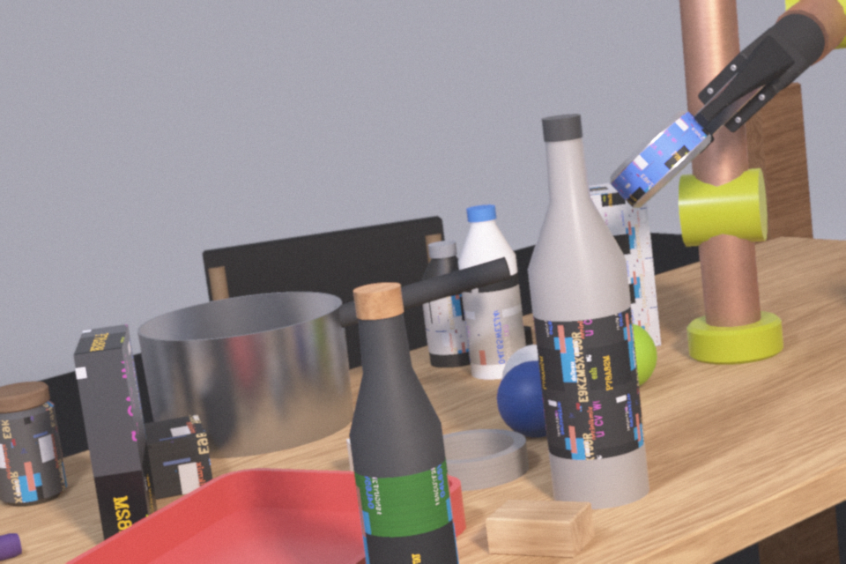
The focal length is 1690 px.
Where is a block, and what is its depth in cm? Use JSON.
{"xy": [540, 528], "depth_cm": 121.0}
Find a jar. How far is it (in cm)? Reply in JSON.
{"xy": [29, 446], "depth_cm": 148.4}
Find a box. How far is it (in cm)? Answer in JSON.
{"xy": [115, 427], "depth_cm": 132.6}
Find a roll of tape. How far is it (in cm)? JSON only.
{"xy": [487, 467], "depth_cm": 138.5}
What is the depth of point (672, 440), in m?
1.46
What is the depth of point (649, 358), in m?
1.61
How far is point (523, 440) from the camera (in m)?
1.43
